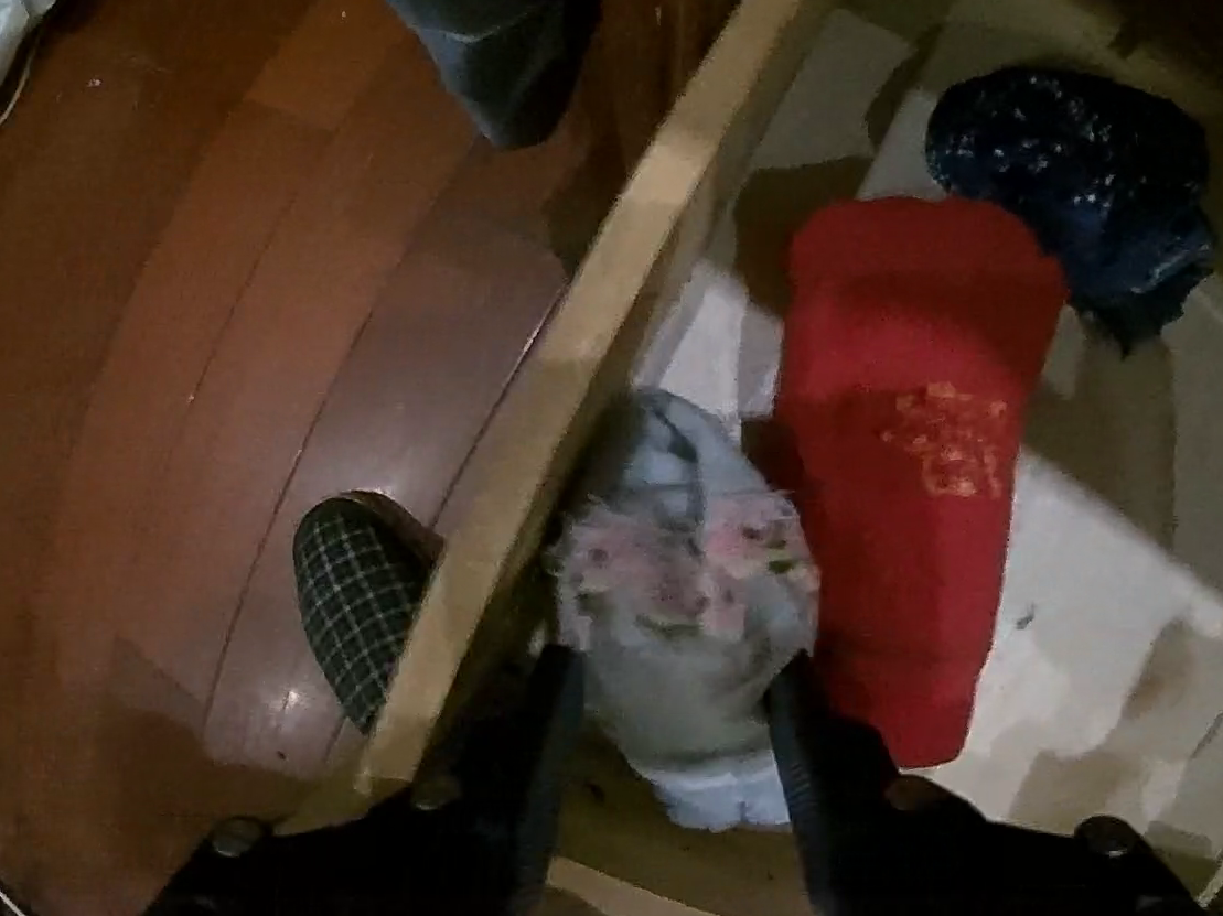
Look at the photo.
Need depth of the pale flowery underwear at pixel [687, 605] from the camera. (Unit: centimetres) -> Around 10.8 centimetres
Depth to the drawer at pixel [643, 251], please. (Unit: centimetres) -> Around 10.3 centimetres
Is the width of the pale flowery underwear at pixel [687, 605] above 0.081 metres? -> Nope
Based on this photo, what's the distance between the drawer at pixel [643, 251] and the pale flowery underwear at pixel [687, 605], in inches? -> Around 2.2 inches
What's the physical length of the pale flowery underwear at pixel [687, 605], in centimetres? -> Around 7.5 centimetres
